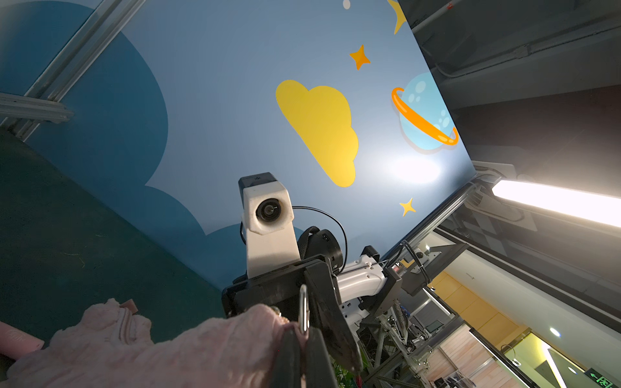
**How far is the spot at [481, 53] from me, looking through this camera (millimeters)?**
1814 millimeters

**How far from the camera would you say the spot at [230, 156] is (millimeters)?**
622 millimeters

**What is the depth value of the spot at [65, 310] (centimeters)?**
33.9 centimeters

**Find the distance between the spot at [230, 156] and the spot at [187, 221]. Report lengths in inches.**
9.0 inches

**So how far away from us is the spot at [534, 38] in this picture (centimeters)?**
150.9 centimeters

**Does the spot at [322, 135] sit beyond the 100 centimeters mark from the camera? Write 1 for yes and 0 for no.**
0

